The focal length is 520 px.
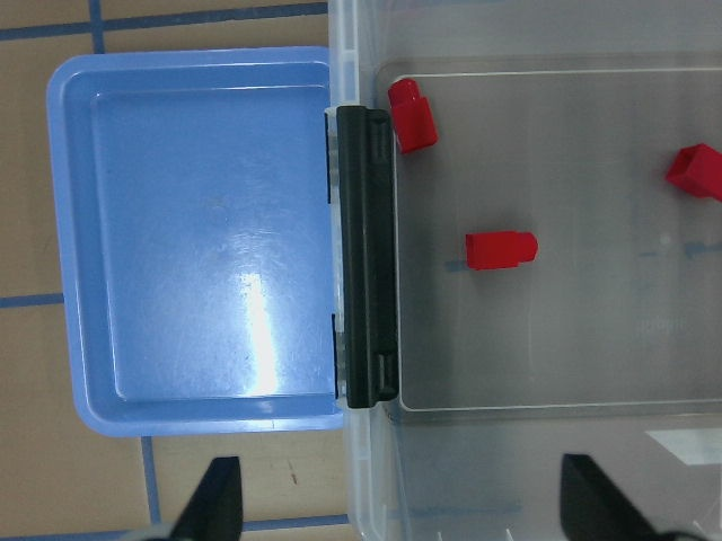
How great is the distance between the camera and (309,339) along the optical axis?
490 millimetres

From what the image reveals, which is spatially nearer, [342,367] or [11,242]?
[342,367]

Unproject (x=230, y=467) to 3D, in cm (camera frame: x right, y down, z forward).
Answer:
(-3.5, 5.1, 13.6)

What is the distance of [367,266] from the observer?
0.310 meters

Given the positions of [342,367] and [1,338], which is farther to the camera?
[1,338]

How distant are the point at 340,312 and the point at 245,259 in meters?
0.191

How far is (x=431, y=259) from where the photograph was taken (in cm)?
48.1

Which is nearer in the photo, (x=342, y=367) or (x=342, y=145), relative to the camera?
(x=342, y=145)

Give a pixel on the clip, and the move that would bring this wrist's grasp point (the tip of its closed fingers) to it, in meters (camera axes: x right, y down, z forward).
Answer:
(367, 254), offset (-0.011, -0.068, 0.149)

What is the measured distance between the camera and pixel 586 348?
490 millimetres

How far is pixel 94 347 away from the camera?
47.4 centimetres

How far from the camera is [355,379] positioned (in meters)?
0.315

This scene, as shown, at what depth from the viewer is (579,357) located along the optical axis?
0.491 metres

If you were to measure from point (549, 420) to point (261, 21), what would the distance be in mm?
453

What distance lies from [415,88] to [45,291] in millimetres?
385

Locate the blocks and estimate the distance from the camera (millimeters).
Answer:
(502, 249), 447 millimeters

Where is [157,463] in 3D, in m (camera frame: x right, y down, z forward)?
(-0.201, 0.187, 0.502)

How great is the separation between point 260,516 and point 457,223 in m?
0.340

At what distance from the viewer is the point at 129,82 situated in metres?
0.456
